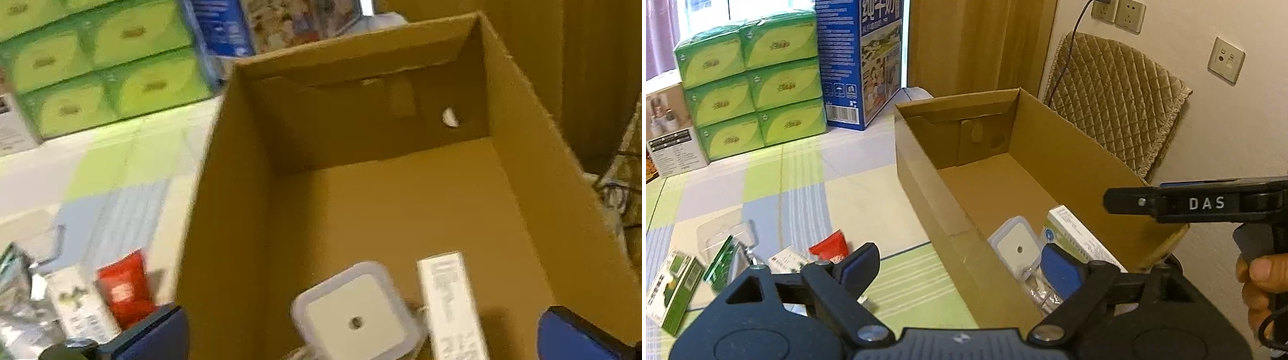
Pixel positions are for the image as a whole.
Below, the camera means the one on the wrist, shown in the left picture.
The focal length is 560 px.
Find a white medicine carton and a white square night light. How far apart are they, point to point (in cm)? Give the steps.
White medicine carton: at (459, 328), depth ≈ 28.4 cm
White square night light: at (355, 322), depth ≈ 33.8 cm
Gap in the image plane ≈ 5.6 cm
Depth gap = 33.8 − 28.4 = 5.4 cm
Total distance = √(gap in the image plane² + depth gap²) = √(5.6² + 5.4²) = 7.8 cm
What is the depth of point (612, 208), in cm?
78.9
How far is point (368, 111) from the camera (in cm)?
48.5
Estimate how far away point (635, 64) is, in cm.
90.3
